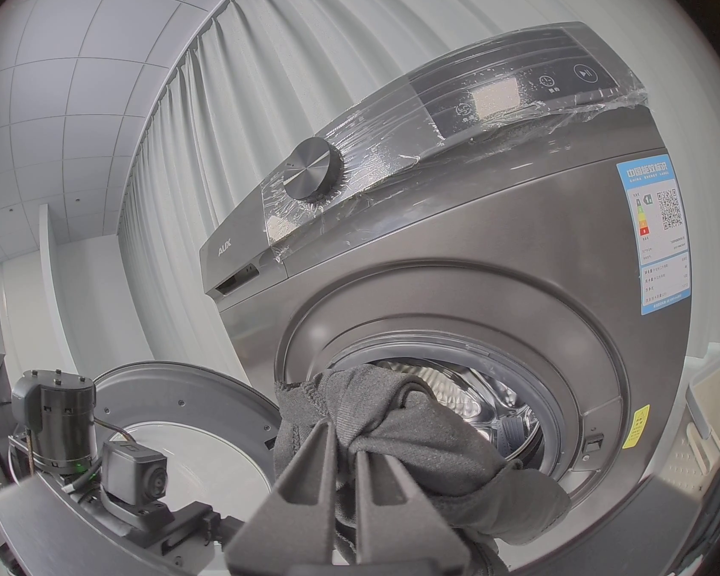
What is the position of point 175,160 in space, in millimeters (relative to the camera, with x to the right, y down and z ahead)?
(-1322, -967, 1184)

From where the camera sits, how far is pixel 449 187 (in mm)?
149

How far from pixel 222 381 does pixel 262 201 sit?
25.1 cm

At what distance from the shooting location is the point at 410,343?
0.20 meters

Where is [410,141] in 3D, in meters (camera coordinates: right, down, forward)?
(0.039, -0.108, 0.147)

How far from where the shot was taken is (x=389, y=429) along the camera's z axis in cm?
6.5

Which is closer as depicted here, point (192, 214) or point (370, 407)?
point (370, 407)

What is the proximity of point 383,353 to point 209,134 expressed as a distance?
4.949ft

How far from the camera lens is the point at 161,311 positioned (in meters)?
1.91

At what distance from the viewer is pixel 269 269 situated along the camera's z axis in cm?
25.1

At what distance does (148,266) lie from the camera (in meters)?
1.84

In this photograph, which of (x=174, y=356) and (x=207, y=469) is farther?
(x=174, y=356)

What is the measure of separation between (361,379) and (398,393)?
1.5cm

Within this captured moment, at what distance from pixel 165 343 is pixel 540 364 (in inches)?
126.88

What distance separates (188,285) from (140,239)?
1464 millimetres

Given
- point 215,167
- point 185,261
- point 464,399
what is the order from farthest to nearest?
1. point 185,261
2. point 215,167
3. point 464,399

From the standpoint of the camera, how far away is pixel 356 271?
7.97 inches

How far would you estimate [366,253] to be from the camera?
19.2 cm

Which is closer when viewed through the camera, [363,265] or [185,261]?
[363,265]

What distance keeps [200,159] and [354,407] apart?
1.57 m

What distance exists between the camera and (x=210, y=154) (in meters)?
0.99

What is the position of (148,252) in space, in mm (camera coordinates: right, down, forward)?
(-2245, -427, 1765)

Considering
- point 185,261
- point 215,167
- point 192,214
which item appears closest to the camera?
point 215,167
